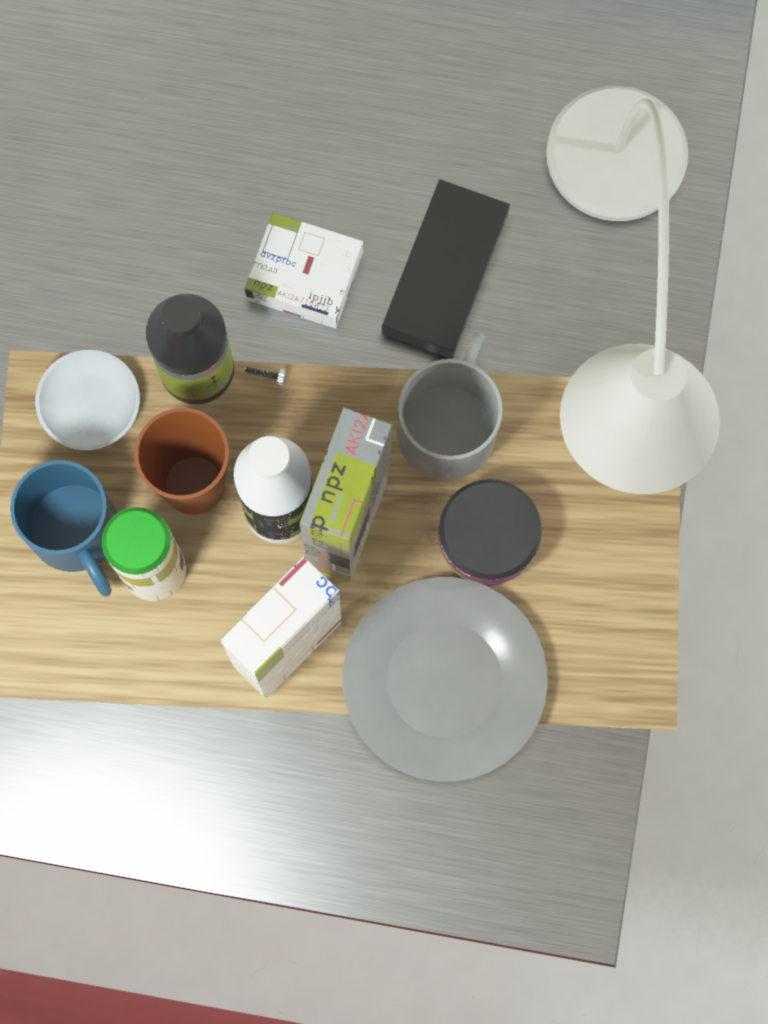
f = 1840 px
Guess how far the bowl seen at (x=87, y=399) is from the lens.
=> 5.1 ft.
Identify whichever of point (x=761, y=641) and the can seen at (x=144, y=553) lies farther from the camera.
=> Point (x=761, y=641).
Figure out whether point (x=734, y=882) or the bottle seen at (x=190, y=348) is nearer the camera.
=> The bottle seen at (x=190, y=348).
Distance from camera to the plate seen at (x=444, y=679): does it exceed 8 ft? Write 1 for yes and 0 for no.
=> 0
